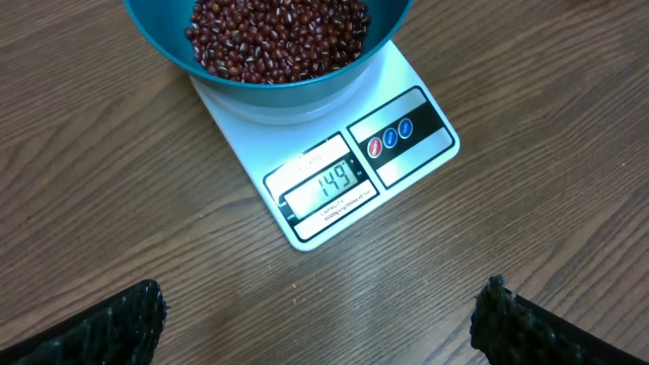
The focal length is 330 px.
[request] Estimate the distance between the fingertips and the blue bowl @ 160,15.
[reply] 7.9 in
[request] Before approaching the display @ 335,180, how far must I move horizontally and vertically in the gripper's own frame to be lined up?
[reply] Right: 0.3 in, down: 1.3 in
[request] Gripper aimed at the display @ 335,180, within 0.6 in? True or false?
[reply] False
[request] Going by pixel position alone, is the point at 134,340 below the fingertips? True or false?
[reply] True
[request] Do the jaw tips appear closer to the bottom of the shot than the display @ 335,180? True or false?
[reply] True
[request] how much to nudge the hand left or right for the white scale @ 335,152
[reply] Right: 0.3 in
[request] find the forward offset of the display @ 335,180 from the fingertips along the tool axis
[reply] 5.8 in
